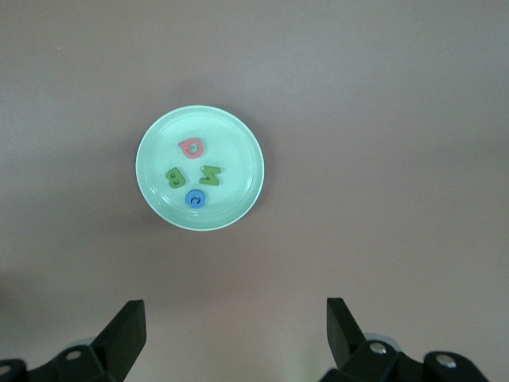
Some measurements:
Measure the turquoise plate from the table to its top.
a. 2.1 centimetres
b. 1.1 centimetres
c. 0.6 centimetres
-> a. 2.1 centimetres
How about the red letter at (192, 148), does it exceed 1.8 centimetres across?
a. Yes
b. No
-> a. Yes
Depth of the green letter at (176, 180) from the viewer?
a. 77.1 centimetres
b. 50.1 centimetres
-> b. 50.1 centimetres
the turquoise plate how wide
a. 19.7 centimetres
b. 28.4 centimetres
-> a. 19.7 centimetres
